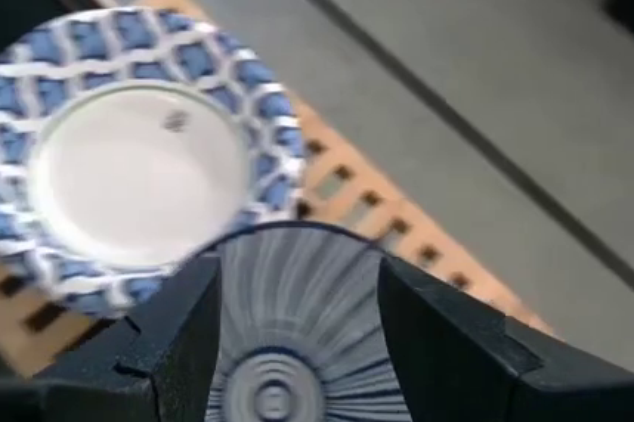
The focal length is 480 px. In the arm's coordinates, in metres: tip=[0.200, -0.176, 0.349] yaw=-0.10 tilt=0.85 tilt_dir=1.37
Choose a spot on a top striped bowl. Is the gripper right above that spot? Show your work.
Top striped bowl: at (277, 379)
Going straight down, the gripper lands at: (268, 353)
Offset right in the image: about 0.005 m
Offset up in the image: about -0.009 m
Image right, in the arm's axes = (cos(yaw), sin(yaw)) = (cos(-0.10), sin(-0.10)) = (0.995, -0.100)
Image up, in the arm's axes = (-sin(yaw), cos(yaw)) = (0.100, 0.995)
Move = offset right * image right + offset up * image up = 0.005 * (0.995, -0.100) + (-0.009) * (0.100, 0.995) = (0.004, -0.009) m
Target = tip + move = (0.200, -0.176) + (0.004, -0.009) = (0.204, -0.185) m
Distance to move = sqrt(0.004^2 + (-0.009)^2) = 0.010 m
Lined up (within 0.02 m)? 0.010 < 0.02, so yes
